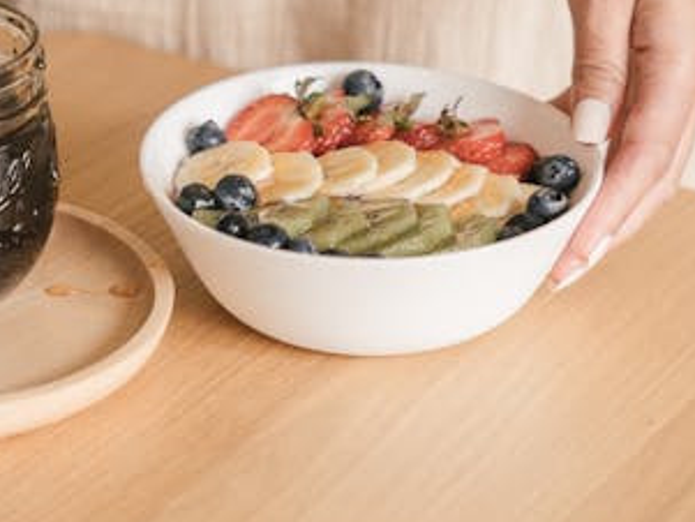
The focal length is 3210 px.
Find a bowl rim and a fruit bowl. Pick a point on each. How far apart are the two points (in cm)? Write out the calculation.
Bowl rim: pixel (329, 68), depth ≈ 117.3 cm
Fruit bowl: pixel (352, 278), depth ≈ 102.6 cm
Difference across the image ≈ 6.4 cm
Depth difference = 117.3 - 102.6 = 14.7 cm
Straight-line distance = √(difference across the image² + depth difference²) = √(6.4² + 14.7²) = 16.0 cm
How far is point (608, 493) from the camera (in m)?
0.99
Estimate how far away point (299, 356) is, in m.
1.06
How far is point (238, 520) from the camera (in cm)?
97.1
